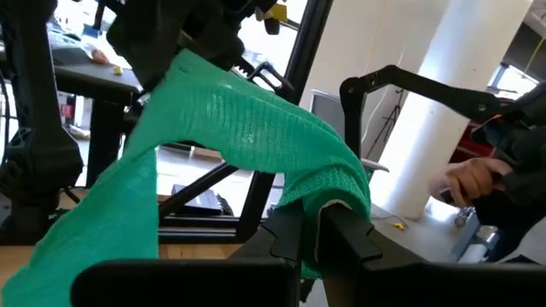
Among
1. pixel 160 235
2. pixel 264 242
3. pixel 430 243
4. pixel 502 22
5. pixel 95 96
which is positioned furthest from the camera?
pixel 430 243

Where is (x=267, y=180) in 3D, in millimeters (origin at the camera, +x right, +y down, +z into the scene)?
(-16, 48, 555)

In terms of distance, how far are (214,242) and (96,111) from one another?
0.505m

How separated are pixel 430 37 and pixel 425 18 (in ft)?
0.692

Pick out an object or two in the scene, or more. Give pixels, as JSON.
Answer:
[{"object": "bandage", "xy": [239, 128]}]

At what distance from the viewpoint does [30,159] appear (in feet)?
1.236

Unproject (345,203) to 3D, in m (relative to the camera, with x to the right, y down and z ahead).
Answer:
(0.023, 0.015, 0.090)

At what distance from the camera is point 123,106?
0.759m

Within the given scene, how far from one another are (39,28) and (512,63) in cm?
436.6

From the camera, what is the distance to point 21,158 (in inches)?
14.89

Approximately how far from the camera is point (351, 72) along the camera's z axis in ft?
10.049

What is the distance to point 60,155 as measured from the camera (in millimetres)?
404

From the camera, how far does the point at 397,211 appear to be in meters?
3.193

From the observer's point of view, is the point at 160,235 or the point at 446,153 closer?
the point at 160,235

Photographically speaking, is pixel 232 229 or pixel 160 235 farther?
pixel 232 229

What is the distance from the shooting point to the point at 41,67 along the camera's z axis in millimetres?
394

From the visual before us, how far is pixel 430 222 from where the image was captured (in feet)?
10.843

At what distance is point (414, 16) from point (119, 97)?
3.158 m
